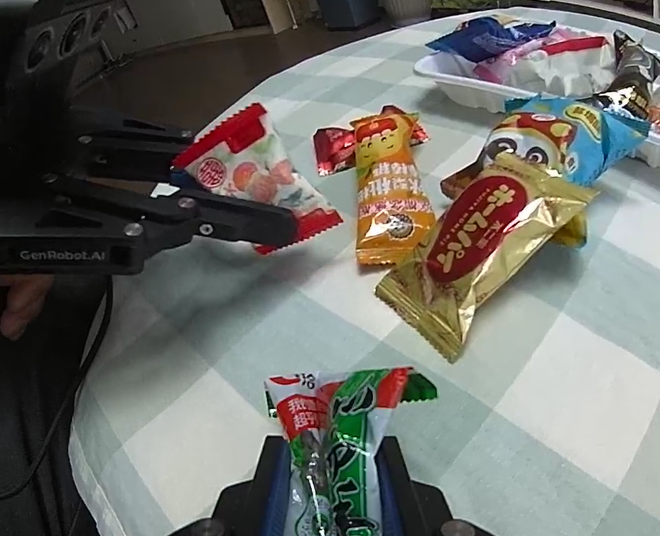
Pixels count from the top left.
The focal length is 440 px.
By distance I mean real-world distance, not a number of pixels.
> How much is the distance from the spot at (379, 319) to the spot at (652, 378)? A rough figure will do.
Around 11 cm, point to point.
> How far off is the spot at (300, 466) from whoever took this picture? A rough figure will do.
11 cm or so.
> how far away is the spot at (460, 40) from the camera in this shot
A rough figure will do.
Looks like 29 cm.
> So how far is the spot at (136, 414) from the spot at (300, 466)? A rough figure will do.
They're about 10 cm apart.
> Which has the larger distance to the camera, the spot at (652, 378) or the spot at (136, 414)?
The spot at (136, 414) lies farther out.
